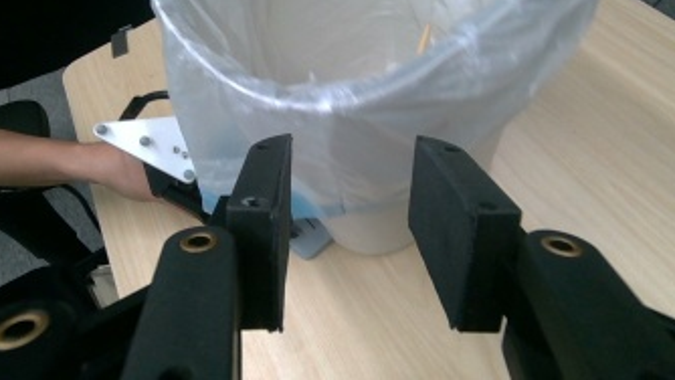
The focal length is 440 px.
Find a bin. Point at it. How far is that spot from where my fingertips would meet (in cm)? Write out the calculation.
Where the fingertips would meet: pixel (343, 162), depth ≈ 11.2 cm
Bin: pixel (376, 17), depth ≈ 39.3 cm
Ahead = object depth - fingertip depth = 39.3 - 11.2 = 28.1 cm
Right of the fingertips ≈ 5.2 cm
Down from the fingertips ≈ -11.4 cm
Total distance = sqrt(ahead^2 + right^2 + down^2) = sqrt(28.1^2 + 5.2^2 + (-11.4)^2) = 30.8 cm
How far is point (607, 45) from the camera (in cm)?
43.6
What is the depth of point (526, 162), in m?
0.39
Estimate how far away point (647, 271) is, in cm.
32.7
